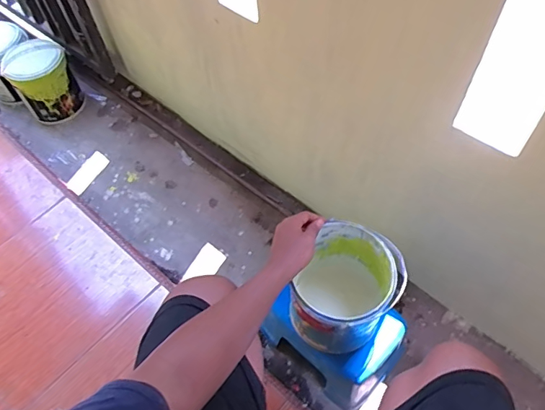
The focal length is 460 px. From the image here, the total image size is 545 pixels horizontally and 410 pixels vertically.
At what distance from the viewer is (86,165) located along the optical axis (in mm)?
1270

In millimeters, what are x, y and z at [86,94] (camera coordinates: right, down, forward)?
(-559, -332, 1371)

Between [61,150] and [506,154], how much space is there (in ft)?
3.74

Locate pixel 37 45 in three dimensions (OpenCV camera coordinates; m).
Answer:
(-0.620, -0.420, 1.209)

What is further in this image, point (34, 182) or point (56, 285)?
point (34, 182)

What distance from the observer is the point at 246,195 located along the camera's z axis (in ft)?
4.11

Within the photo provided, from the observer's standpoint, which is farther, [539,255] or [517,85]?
[539,255]

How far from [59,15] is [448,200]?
3.990 ft

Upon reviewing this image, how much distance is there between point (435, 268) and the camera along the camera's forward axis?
3.315 ft

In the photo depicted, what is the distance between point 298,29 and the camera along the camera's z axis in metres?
0.79

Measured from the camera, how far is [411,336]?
1.05 m

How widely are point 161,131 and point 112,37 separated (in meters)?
0.29

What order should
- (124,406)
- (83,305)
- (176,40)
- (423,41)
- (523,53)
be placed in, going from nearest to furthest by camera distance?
(124,406), (523,53), (423,41), (83,305), (176,40)

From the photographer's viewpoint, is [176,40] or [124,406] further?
[176,40]

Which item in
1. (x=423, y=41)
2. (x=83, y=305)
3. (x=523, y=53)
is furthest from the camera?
(x=83, y=305)

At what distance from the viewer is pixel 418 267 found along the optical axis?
104.1cm

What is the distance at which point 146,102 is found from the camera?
1.42 metres

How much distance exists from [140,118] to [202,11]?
20.36 inches

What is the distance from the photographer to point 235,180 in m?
1.27

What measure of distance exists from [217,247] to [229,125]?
319 millimetres

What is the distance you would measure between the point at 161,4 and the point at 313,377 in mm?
912

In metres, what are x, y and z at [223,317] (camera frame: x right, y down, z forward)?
(-0.062, 0.144, 0.584)

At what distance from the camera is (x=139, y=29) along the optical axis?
121.3 cm
